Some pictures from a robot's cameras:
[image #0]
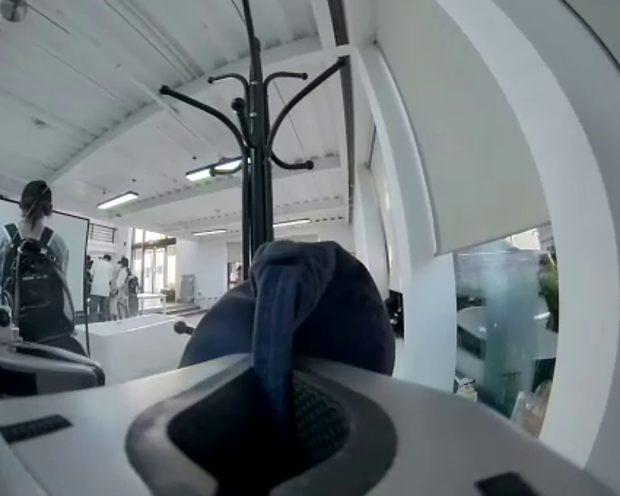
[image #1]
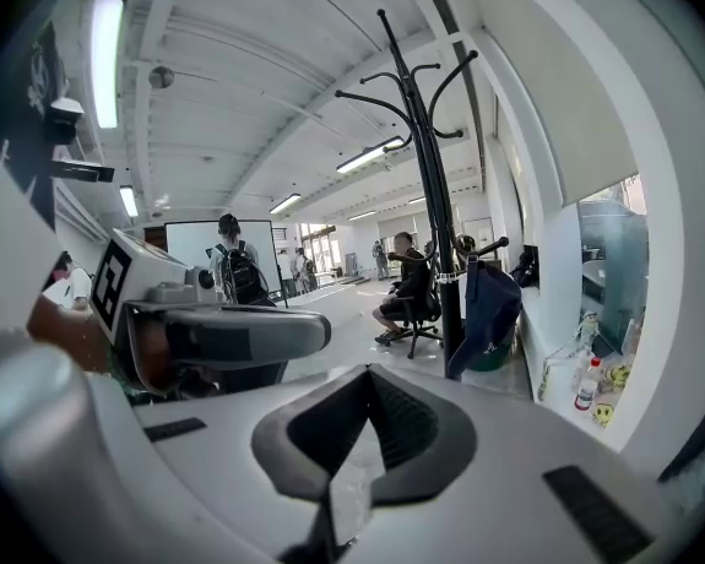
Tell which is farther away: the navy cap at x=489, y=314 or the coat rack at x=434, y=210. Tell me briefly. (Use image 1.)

The coat rack, I'd say.

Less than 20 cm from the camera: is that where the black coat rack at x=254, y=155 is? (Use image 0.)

No

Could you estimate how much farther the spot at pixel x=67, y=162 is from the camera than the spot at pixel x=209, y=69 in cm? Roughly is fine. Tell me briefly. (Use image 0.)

by 45 cm

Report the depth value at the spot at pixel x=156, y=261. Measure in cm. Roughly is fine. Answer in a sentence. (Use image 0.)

That's 380 cm.

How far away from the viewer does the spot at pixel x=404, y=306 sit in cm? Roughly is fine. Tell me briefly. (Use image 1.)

Estimated at 175 cm.

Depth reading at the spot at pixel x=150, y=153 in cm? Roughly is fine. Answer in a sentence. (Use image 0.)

It's roughly 242 cm from the lens.

